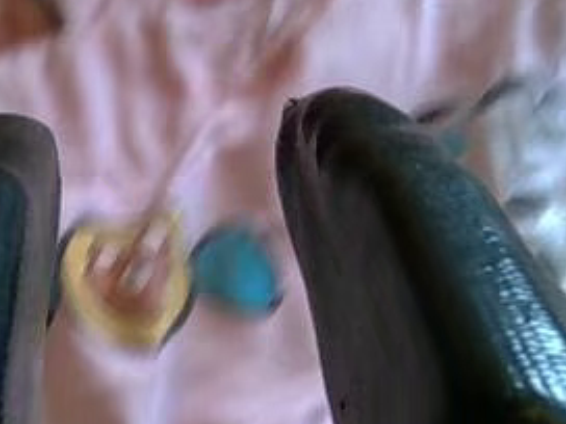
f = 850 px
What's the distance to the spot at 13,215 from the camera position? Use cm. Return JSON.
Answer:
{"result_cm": 7.0}
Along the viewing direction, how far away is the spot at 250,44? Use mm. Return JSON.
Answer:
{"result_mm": 437}
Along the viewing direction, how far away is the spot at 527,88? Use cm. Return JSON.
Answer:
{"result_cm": 43.1}
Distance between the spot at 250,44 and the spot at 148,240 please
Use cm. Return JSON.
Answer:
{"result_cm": 13.0}
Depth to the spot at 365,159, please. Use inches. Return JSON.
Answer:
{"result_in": 3.1}
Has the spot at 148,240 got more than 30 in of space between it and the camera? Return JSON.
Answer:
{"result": false}
